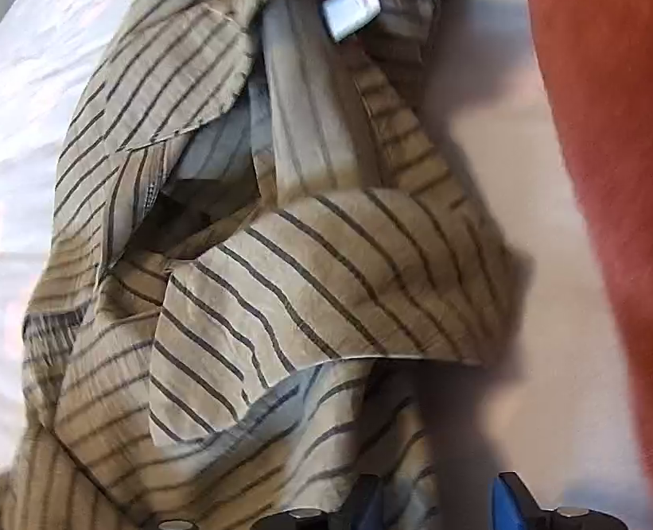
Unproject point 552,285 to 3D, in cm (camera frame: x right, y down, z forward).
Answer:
(8.2, 0.7, 20.6)

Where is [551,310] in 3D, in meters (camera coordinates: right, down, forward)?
(0.081, 0.015, 0.203)

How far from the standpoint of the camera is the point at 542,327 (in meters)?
0.202

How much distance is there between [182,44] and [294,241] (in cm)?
13.6

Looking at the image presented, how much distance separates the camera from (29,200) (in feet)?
1.654

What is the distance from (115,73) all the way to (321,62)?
123 millimetres

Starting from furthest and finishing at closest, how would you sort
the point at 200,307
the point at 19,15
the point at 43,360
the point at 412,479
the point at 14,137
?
the point at 19,15 → the point at 14,137 → the point at 43,360 → the point at 200,307 → the point at 412,479

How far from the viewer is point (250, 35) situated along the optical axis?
24.1cm

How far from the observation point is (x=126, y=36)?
0.280 m

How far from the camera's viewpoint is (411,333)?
180 millimetres

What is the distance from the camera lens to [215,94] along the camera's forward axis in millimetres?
258

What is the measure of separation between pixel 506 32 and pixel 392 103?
0.079 m

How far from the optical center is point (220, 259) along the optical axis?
0.705 ft

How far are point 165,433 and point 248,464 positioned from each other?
3.4 centimetres

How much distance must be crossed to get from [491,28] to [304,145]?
12.6cm

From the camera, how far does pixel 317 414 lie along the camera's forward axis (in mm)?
186

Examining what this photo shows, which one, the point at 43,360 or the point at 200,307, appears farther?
the point at 43,360

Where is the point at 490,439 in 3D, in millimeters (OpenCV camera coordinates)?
(57, 61, 197)

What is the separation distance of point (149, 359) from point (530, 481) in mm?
157

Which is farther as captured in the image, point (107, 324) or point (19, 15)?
point (19, 15)

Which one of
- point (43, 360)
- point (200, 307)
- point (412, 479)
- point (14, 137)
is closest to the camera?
point (412, 479)

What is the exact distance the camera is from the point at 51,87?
60.6 cm

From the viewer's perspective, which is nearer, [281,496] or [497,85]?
[281,496]
